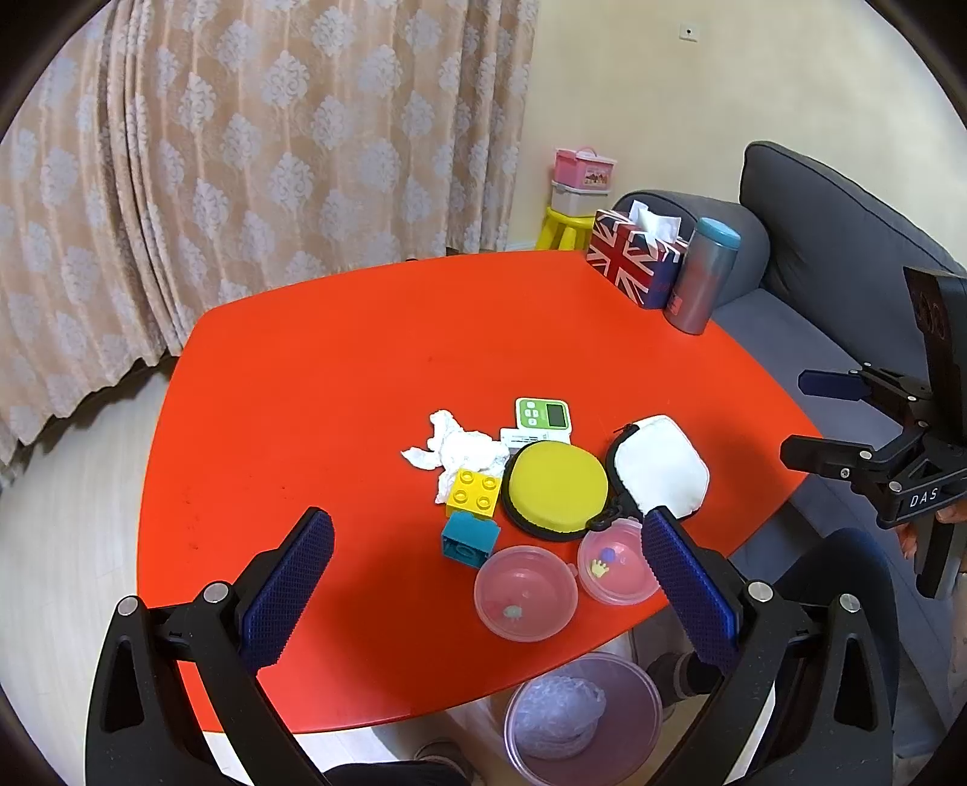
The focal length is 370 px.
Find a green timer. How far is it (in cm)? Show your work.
Pixel: (535, 413)
Opposite edges: (516, 411), (570, 418)
Span in pixels = sqrt((570 - 516)^2 + (418 - 411)^2) = 54 px
Real span ≈ 4.8 cm
Depth = focal length * real span / span in pixels = 370 * 4.8 / 54 = 32.9 cm
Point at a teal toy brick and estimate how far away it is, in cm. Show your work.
Pixel: (468, 539)
Opposite edges: (443, 530), (493, 547)
Span in pixels = sqrt((493 - 443)^2 + (547 - 530)^2) = 53 px
Real span ≈ 3.1 cm
Depth = focal length * real span / span in pixels = 370 * 3.1 / 53 = 21.6 cm
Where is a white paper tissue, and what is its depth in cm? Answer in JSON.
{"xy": [454, 448], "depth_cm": 27.3}
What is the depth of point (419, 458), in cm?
28.0
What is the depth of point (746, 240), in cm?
63.8
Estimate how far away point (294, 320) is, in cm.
40.4
